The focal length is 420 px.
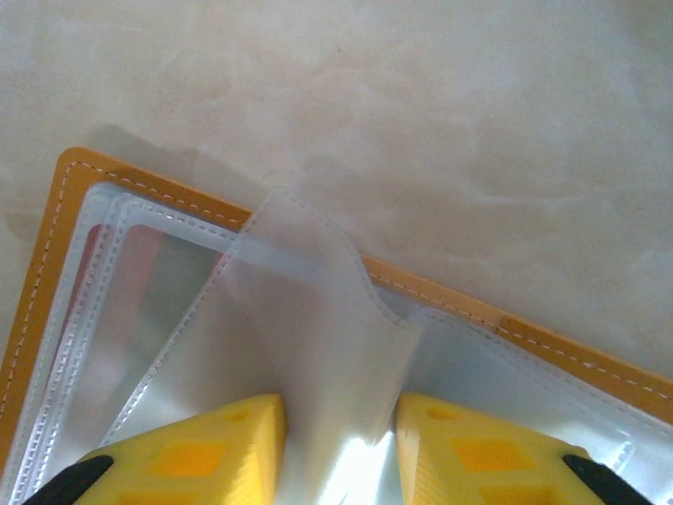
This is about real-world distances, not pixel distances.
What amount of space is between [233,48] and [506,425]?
9.4cm

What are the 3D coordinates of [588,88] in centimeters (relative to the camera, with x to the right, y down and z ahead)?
(5.2, -3.5, 8.4)

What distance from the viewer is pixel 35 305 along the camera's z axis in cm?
10.1

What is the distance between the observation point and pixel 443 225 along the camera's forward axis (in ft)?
0.297

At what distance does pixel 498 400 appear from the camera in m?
0.084

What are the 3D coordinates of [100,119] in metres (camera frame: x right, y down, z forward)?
(-0.055, -0.032, 0.096)

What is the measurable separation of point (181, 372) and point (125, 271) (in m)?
0.026

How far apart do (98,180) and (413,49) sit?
0.252ft

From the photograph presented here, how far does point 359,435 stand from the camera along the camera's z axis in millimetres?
85

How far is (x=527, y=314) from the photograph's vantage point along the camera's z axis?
0.091 m

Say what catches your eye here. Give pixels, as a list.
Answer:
- clear sleeve (305, 326)

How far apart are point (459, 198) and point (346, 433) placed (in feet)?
0.181

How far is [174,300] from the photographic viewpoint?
0.300 ft

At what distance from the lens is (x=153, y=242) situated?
0.091 meters

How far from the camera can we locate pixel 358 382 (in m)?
0.084
